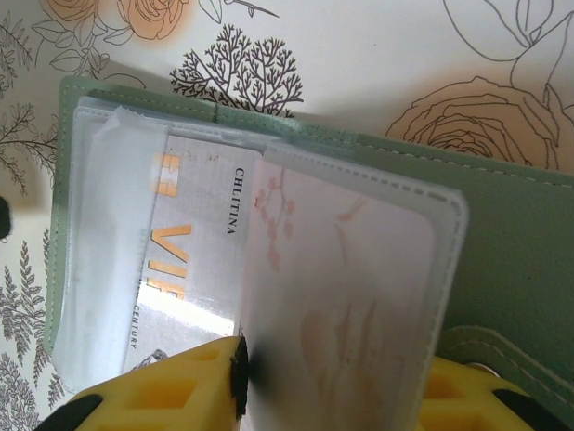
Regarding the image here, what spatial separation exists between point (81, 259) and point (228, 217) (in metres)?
0.068

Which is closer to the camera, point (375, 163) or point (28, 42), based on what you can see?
point (375, 163)

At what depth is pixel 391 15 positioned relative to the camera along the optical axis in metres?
0.084

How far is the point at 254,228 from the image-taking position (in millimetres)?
86

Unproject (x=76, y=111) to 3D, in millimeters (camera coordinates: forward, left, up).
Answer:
(131, 77, 38)

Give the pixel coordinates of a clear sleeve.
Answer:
(362,269)

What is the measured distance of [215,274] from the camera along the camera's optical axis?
96 millimetres

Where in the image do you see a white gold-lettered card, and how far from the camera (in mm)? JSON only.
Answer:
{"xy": [190, 260], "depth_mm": 98}

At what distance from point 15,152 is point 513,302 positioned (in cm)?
18.8

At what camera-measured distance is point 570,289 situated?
2.82 inches

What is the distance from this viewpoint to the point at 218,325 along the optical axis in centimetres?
9.8

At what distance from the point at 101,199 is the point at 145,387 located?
7.0 cm

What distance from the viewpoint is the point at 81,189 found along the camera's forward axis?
0.130 metres

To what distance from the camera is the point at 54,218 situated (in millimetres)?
148

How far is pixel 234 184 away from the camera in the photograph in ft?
0.300

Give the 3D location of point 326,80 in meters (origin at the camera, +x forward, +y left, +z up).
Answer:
(0.093, -0.010, 0.035)

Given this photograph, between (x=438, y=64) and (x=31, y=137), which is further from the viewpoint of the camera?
(x=31, y=137)

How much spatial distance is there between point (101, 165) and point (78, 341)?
0.065 m

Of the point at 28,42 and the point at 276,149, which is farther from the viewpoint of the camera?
the point at 28,42
